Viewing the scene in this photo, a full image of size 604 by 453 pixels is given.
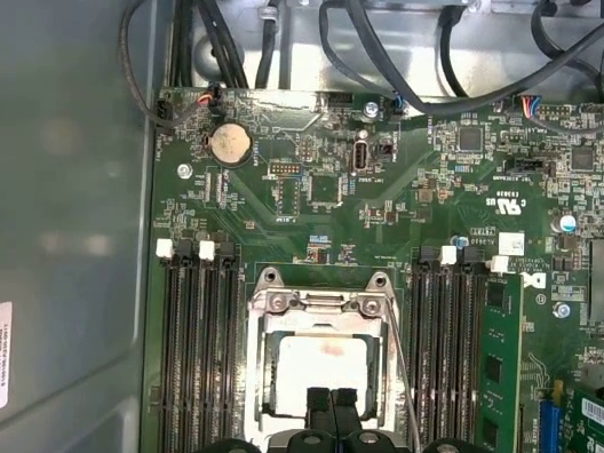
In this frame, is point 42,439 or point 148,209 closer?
point 42,439

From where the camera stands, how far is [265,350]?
22.5cm

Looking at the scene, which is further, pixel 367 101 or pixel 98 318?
pixel 367 101

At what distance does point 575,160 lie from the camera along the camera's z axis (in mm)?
230

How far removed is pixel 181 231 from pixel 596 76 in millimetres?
226

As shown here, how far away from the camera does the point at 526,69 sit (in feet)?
0.810

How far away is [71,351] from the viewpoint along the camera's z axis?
6.49 inches

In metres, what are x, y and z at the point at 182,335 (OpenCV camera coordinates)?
(-0.060, 0.055, 0.229)

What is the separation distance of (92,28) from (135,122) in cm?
5.2

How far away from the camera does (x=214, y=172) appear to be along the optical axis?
23.3cm

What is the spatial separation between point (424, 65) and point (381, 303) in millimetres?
131

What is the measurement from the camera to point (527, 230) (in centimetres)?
22.9

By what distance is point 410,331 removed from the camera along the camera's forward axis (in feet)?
0.741

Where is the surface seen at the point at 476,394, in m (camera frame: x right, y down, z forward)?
(0.086, 0.083, 0.221)

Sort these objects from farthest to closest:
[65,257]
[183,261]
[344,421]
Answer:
[183,261]
[65,257]
[344,421]

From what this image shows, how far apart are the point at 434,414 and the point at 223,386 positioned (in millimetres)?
106

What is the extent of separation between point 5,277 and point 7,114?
4.5cm

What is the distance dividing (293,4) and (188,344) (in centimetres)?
19.1

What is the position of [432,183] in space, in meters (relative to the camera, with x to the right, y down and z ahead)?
(0.067, -0.022, 0.230)

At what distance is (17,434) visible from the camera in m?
0.135

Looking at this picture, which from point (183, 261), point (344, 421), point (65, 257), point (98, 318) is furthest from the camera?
point (183, 261)

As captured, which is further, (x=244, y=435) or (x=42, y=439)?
(x=244, y=435)

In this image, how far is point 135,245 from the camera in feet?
0.728
